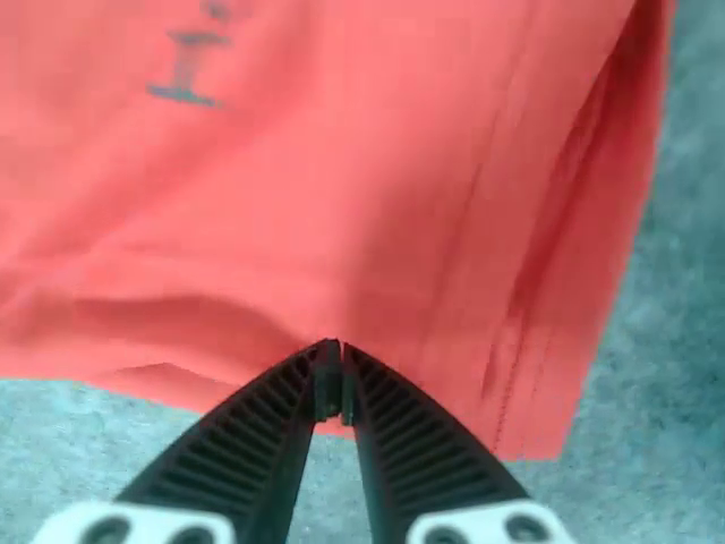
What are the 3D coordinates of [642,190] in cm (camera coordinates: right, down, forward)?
(7.4, -2.2, 14.0)

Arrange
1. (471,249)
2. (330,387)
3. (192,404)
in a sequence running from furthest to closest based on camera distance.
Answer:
(192,404), (471,249), (330,387)

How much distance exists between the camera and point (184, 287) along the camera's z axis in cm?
15.1

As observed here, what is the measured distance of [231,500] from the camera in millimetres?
81

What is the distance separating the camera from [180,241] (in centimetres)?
14.7

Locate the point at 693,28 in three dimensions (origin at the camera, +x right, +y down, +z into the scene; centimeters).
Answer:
(8.3, -6.3, 13.2)

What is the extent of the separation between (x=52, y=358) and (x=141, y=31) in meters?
0.10

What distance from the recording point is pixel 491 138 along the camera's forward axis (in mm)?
135

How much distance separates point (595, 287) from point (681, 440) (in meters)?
0.07

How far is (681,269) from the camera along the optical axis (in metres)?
0.15

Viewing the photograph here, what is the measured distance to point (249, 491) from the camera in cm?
8.3

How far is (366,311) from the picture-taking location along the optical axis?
153 mm

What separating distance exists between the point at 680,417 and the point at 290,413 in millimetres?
141

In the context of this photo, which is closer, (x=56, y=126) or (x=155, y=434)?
(x=56, y=126)

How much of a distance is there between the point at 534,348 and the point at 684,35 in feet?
0.30

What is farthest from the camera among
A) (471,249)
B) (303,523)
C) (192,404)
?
(303,523)

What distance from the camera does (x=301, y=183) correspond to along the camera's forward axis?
0.14 meters

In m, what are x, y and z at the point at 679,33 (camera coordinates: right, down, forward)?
(0.080, -0.062, 0.133)

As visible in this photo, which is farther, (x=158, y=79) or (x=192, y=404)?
(x=192, y=404)

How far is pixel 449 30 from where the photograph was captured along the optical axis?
125 mm

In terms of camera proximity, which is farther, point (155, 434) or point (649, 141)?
point (155, 434)

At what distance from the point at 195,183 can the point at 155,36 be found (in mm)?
37

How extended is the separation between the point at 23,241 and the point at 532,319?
14.9 centimetres
